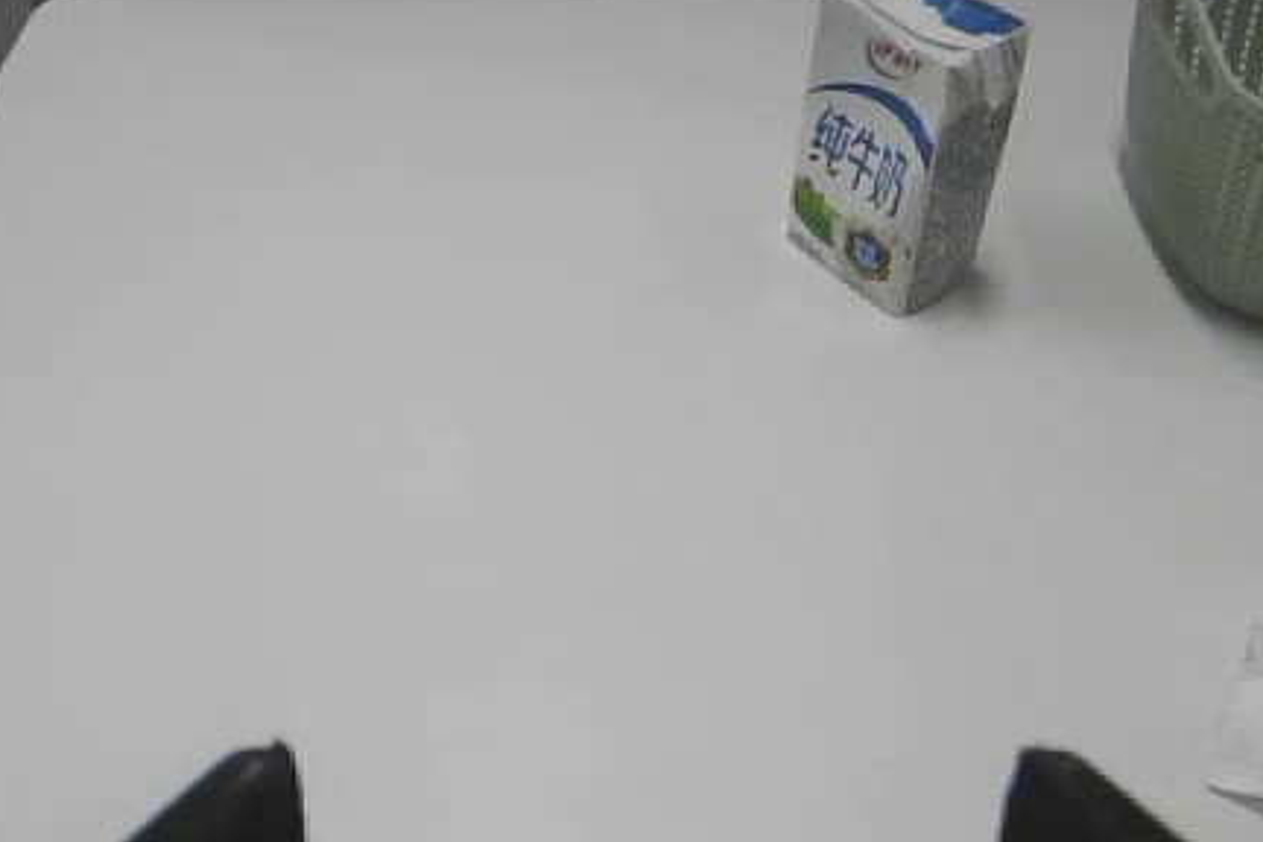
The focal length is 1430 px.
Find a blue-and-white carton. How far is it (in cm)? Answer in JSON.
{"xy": [916, 65], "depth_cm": 46.2}
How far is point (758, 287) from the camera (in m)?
0.535
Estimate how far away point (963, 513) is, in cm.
46.0
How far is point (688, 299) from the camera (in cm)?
53.1
